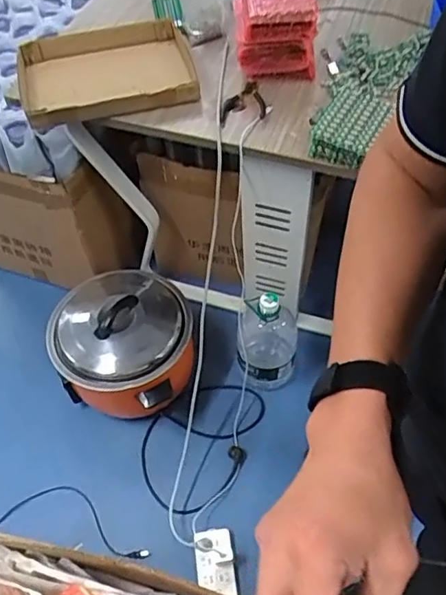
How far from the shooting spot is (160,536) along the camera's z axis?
1431 millimetres

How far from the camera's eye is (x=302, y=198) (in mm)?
1305

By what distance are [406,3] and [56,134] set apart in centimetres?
99.5

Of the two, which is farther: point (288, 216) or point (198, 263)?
point (198, 263)

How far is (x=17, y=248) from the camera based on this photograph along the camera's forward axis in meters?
1.863

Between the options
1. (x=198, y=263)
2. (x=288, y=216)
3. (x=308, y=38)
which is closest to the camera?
(x=308, y=38)

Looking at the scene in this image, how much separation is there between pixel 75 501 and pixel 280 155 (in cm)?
107.7

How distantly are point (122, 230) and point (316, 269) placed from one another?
0.647 meters

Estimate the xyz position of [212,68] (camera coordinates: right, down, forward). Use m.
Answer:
(-0.023, -0.541, 1.348)

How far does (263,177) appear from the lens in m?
1.258

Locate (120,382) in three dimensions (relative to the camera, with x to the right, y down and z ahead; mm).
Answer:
(-268, 225, 1433)

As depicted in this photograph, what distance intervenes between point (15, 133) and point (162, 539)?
1106mm

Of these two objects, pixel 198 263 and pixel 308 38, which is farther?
pixel 198 263

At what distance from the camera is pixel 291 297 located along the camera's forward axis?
1662 mm

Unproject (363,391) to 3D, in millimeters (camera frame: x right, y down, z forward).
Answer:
(90, 60, 345)

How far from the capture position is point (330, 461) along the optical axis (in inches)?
12.77

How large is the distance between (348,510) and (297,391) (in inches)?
55.61

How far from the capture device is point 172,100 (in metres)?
1.233

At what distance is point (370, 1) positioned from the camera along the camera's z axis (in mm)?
1571

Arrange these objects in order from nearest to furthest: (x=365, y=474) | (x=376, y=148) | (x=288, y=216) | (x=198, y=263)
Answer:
(x=365, y=474) < (x=376, y=148) < (x=288, y=216) < (x=198, y=263)

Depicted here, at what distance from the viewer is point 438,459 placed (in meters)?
0.447

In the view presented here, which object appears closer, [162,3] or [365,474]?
[365,474]

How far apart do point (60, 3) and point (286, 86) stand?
3.044 ft
